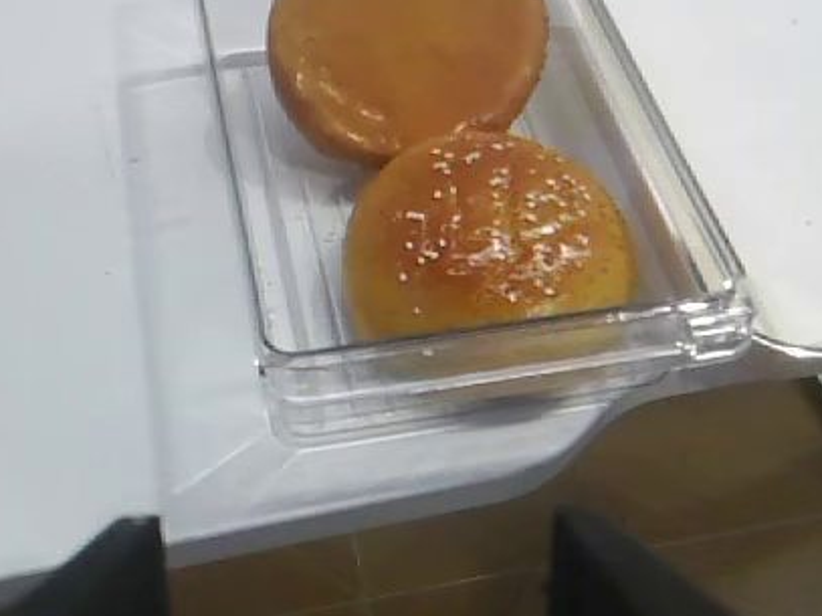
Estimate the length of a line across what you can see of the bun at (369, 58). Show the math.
True size ≈ 9.4 cm
Edge pixels: (269, 58), (544, 58)
Size in the image = 544 - 269 = 275 px
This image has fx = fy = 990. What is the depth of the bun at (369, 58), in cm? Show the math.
Depth = focal length · true size / size in the image = 990 · 9.4 / 275 = 33.8 cm
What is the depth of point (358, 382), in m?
0.26
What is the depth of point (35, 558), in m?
0.27
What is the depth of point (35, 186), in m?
0.35
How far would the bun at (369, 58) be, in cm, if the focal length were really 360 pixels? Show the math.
Depth = focal length · true size / size in the image = 360 · 9.4 / 275 = 12.3 cm
